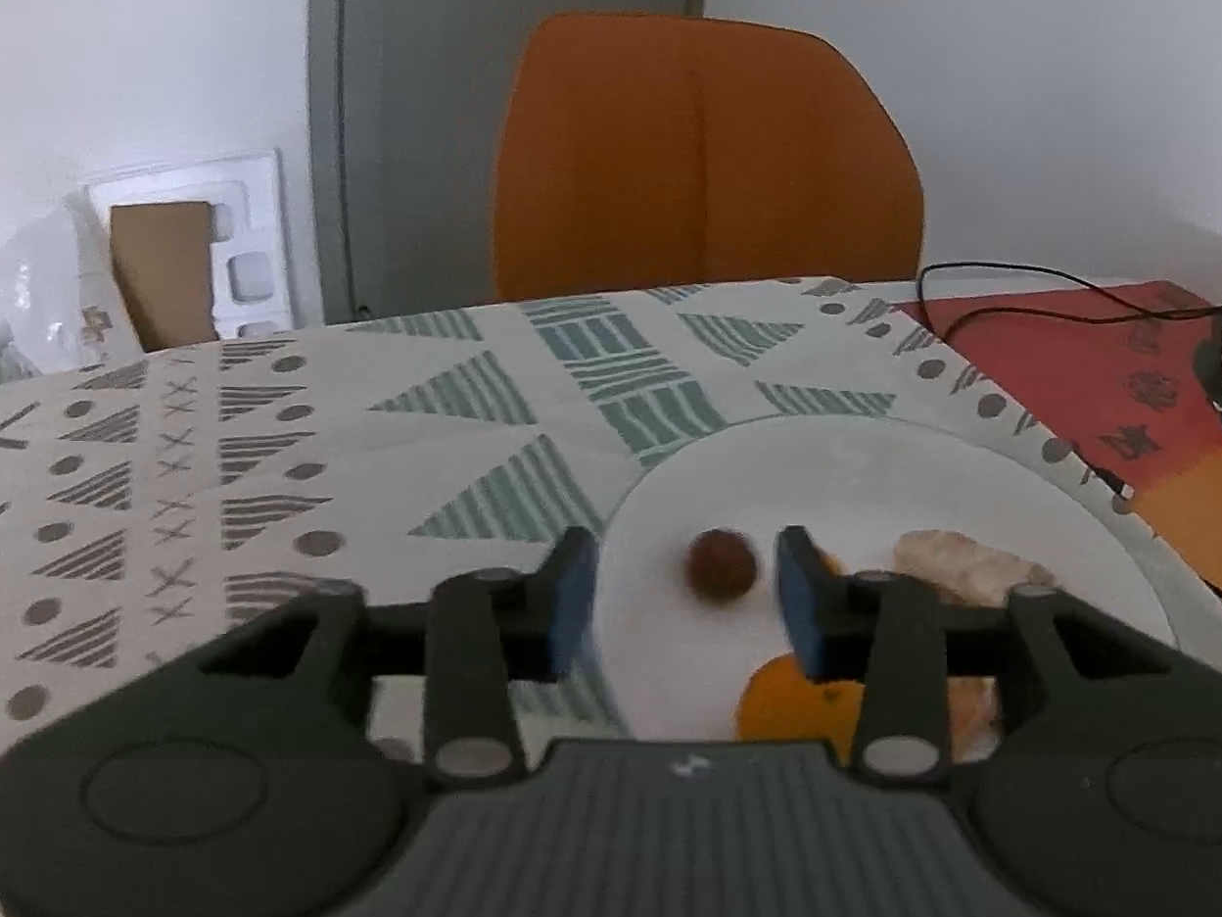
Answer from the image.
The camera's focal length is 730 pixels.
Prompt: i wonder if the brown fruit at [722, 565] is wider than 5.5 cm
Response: Nope

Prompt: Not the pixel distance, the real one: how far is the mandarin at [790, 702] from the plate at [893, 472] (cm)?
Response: About 13.2 cm

